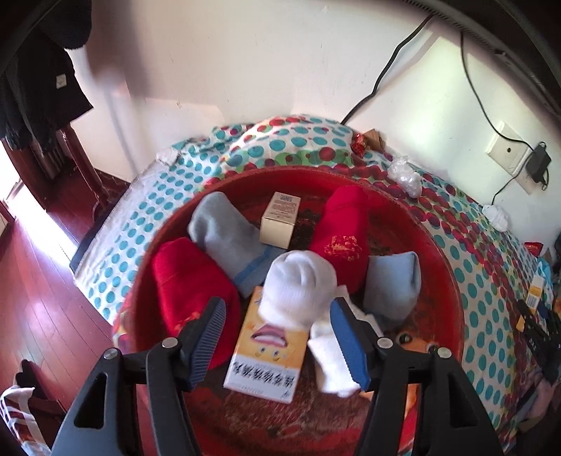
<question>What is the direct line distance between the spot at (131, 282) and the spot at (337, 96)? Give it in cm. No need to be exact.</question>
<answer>About 53 cm, straight-line.</answer>
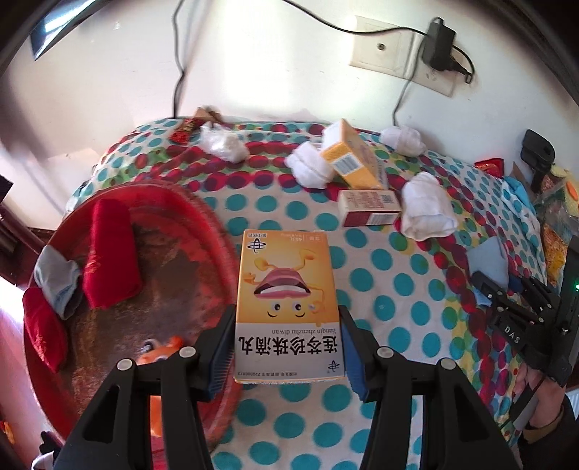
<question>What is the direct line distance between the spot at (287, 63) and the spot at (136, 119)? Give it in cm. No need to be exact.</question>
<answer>About 32 cm, straight-line.</answer>
